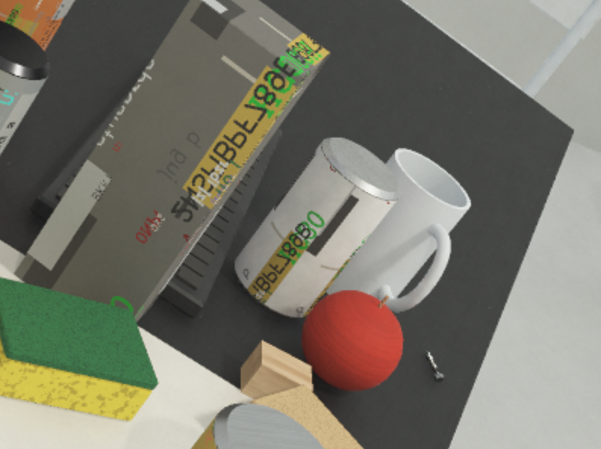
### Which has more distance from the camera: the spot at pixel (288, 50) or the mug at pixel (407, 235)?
the mug at pixel (407, 235)

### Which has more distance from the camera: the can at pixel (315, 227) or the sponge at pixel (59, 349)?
the can

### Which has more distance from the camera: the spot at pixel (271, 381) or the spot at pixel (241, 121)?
the spot at pixel (271, 381)

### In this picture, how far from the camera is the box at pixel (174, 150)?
73.0 centimeters

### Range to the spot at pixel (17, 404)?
69.1 centimeters

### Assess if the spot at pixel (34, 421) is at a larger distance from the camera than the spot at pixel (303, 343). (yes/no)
no

